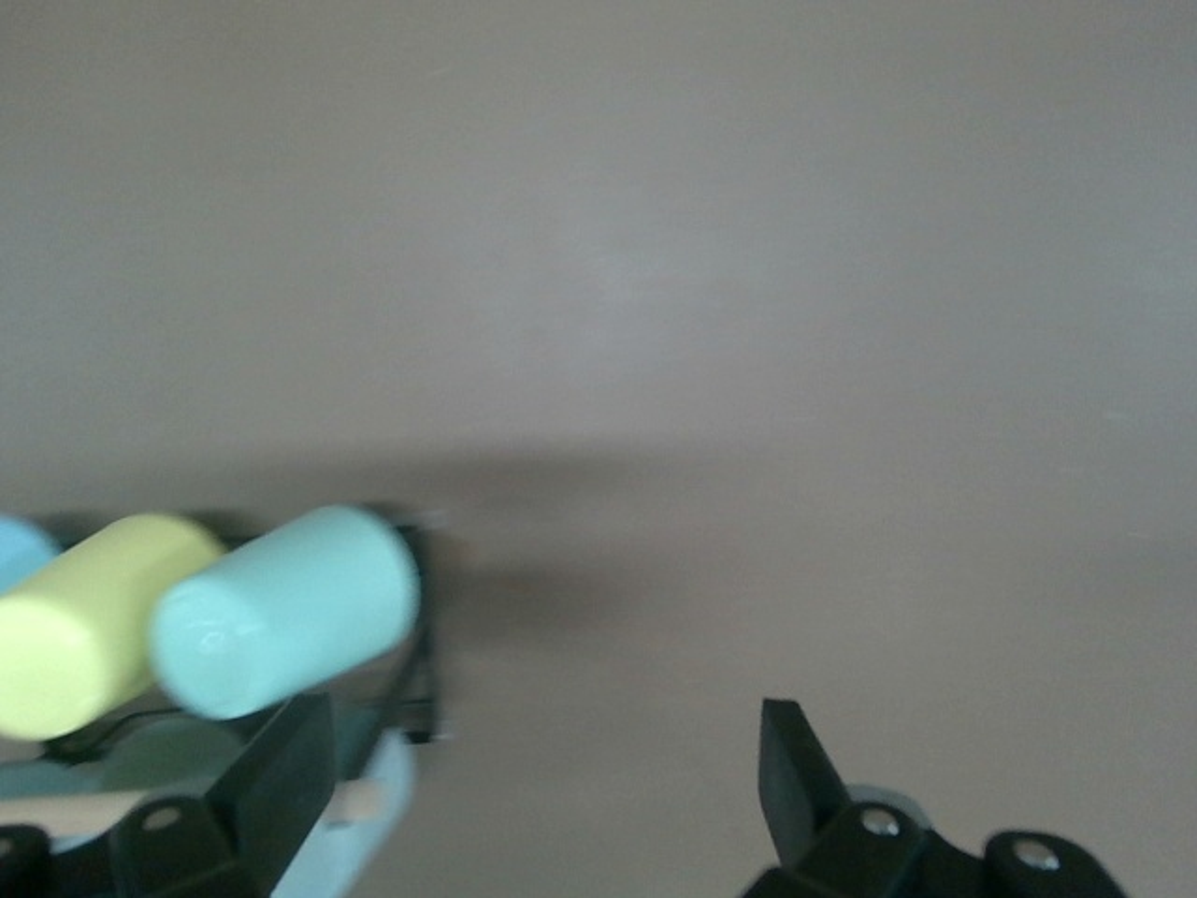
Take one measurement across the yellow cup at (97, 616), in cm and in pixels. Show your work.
True size ~ 6.8 cm
Edge pixels: (62, 555), (142, 692)
Apparent size = sqrt((142 - 62)**2 + (692 - 555)**2) = 159 px
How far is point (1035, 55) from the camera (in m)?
0.415
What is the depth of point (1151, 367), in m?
0.442
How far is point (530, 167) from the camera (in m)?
0.408
